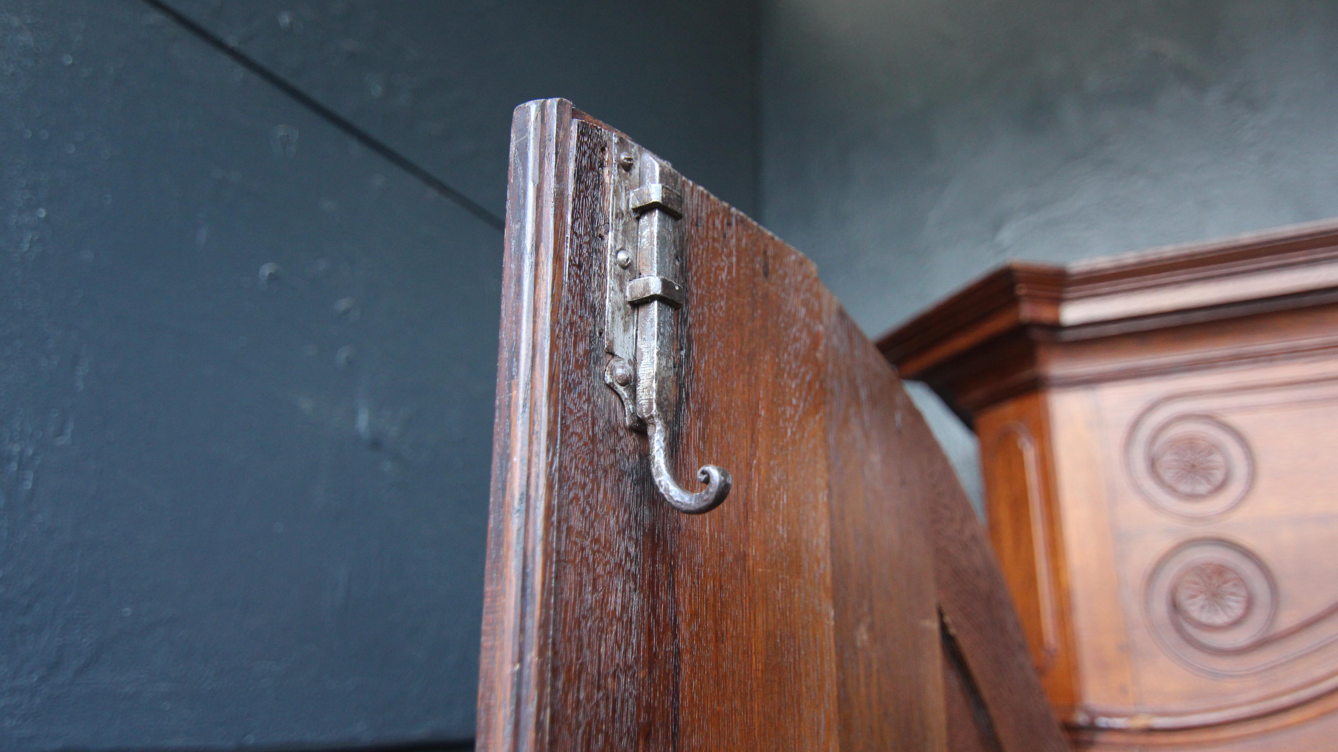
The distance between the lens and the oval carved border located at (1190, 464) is 993 mm.
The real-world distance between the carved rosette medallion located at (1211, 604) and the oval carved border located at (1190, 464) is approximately 109 mm.
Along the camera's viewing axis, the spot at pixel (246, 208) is 989 mm out.
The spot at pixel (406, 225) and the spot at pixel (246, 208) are 208 mm apart.
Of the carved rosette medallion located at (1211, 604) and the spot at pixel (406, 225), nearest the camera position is the carved rosette medallion located at (1211, 604).
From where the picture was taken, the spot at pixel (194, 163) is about 946 mm away.
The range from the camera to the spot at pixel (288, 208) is 1035 mm.
